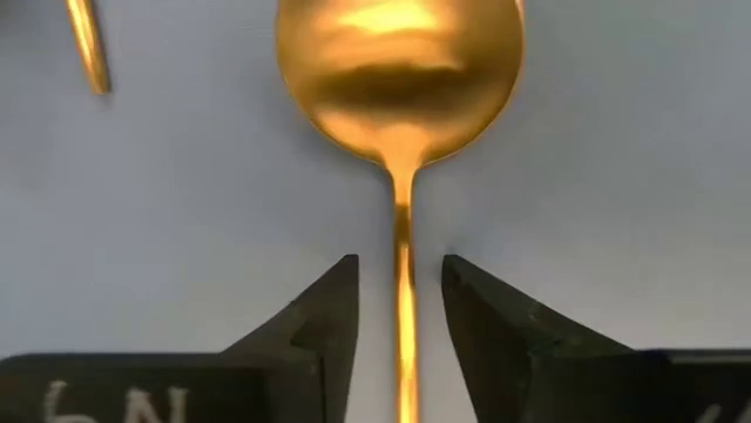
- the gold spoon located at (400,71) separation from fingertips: 2.1 inches.
